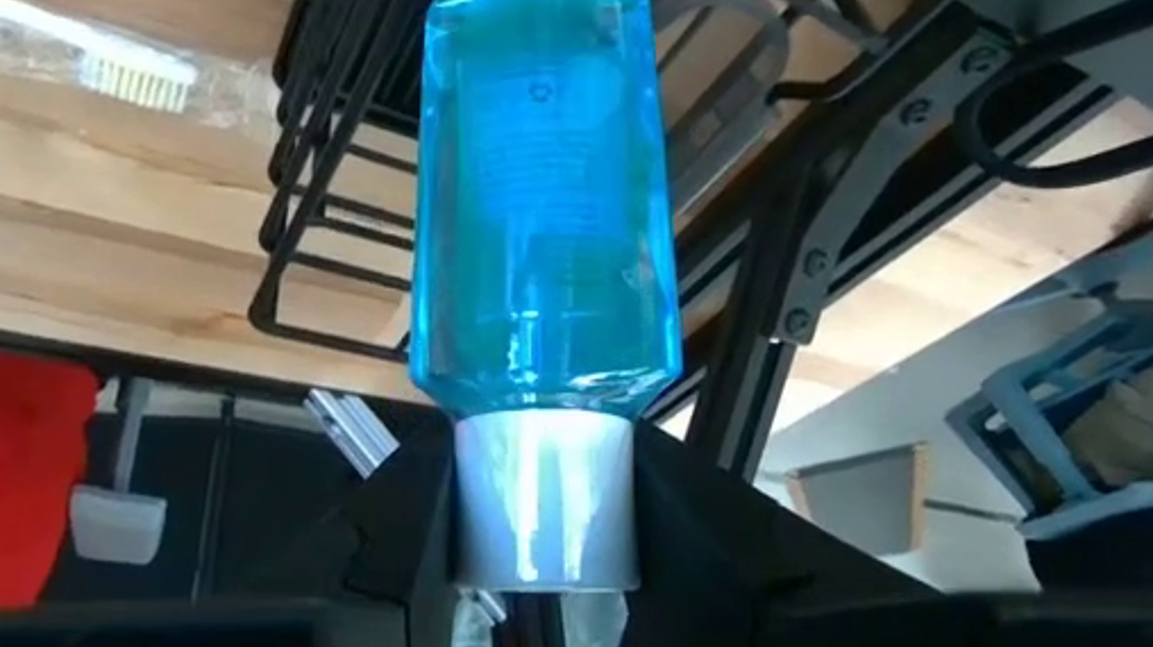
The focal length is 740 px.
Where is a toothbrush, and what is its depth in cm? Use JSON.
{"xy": [130, 73], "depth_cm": 21.6}
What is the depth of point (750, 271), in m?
0.265
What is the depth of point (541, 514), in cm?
8.2
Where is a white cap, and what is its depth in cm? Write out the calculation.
Location: (543, 459)
Edge pixels: (546, 409), (546, 591)
Span in the image = 591 - 409 = 182 px
True span ~ 2.0 cm
Depth = focal length * true span / span in the image = 740 * 2.0 / 182 = 8.1 cm
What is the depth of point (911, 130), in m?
0.229
